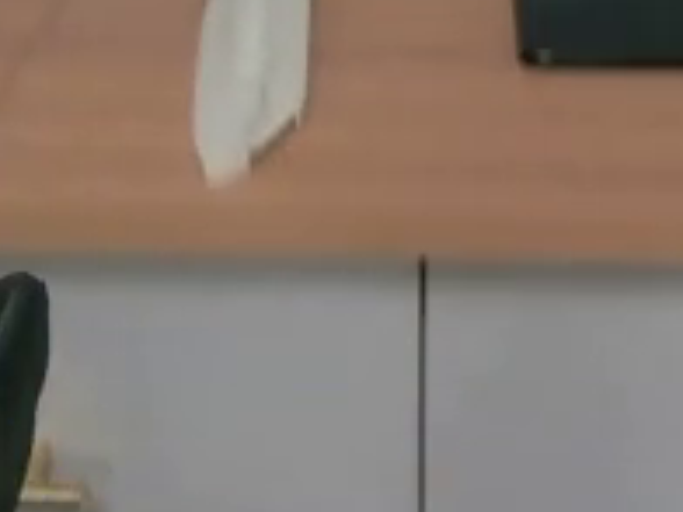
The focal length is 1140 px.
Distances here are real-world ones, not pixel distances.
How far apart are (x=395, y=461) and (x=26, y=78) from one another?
199mm

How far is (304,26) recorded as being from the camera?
17.07 inches

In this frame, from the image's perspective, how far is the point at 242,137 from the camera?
14.54 inches

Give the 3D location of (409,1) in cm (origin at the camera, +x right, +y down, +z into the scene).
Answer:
(2.8, -10.1, 46.5)

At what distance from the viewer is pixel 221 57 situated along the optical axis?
412 millimetres

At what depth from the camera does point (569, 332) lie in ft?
1.250

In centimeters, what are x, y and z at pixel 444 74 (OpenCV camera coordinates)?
(3.7, -6.5, 41.6)

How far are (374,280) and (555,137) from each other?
0.077m

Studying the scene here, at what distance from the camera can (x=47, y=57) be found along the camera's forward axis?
43.9 cm

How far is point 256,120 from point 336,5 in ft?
0.339

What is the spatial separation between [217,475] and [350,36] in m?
0.180

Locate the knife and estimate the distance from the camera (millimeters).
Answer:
(259, 26), 428 millimeters

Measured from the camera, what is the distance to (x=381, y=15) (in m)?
0.457

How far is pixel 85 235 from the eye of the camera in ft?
1.173

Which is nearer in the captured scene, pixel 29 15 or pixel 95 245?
pixel 95 245

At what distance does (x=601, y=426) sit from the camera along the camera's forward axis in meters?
0.413
